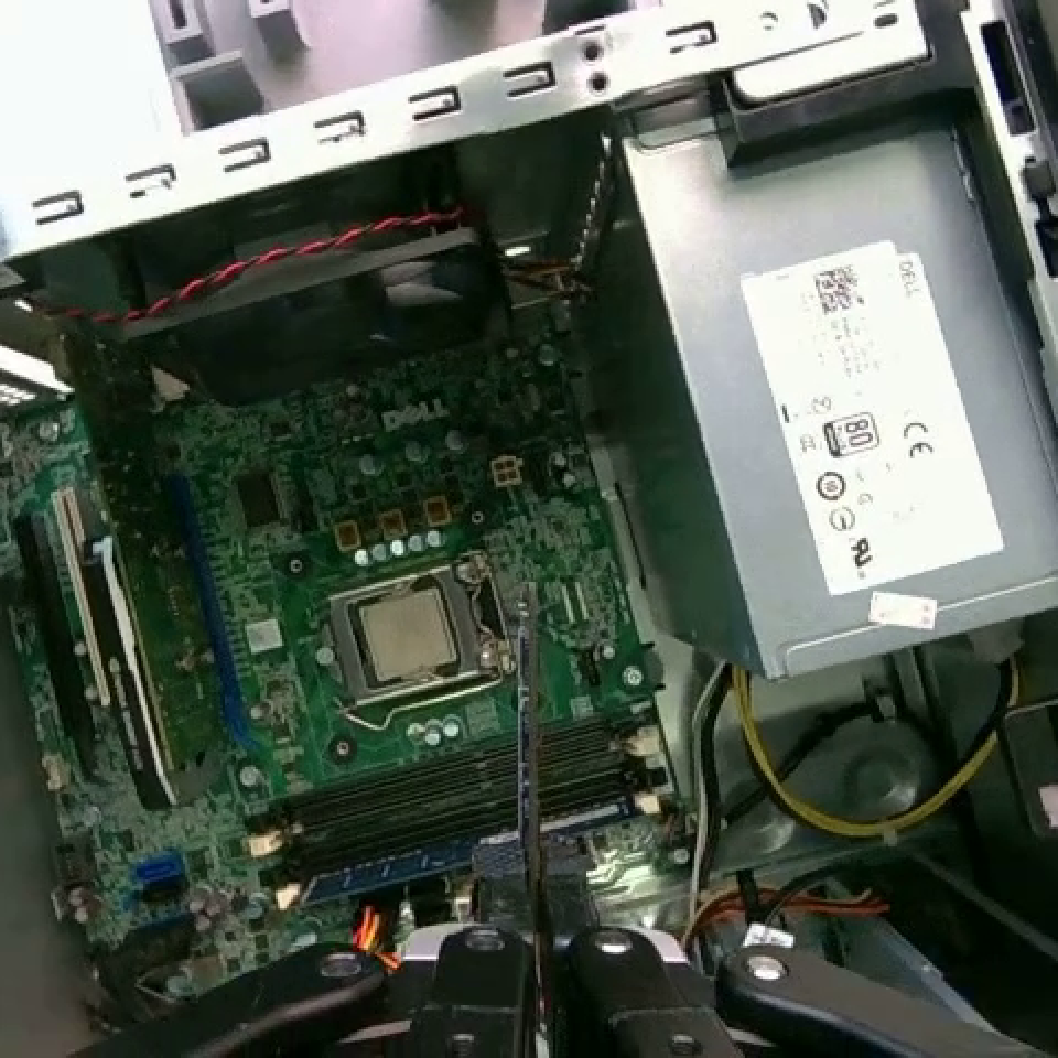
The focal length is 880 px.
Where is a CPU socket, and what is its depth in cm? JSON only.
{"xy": [419, 633], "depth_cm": 34.2}
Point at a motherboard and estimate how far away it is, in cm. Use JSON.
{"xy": [263, 596], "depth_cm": 34.9}
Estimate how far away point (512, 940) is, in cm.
11.6
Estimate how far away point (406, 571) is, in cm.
34.6
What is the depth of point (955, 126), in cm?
20.5
